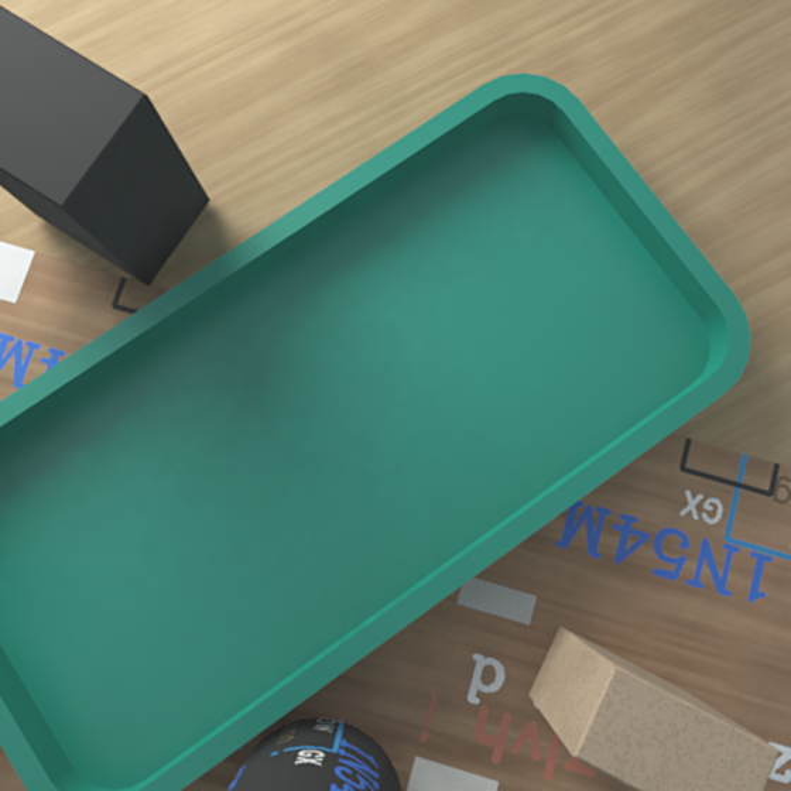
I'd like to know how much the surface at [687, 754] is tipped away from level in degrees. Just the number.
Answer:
0
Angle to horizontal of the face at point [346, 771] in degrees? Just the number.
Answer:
90
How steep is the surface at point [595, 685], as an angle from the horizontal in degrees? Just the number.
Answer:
90
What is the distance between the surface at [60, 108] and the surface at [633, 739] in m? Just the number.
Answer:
0.266
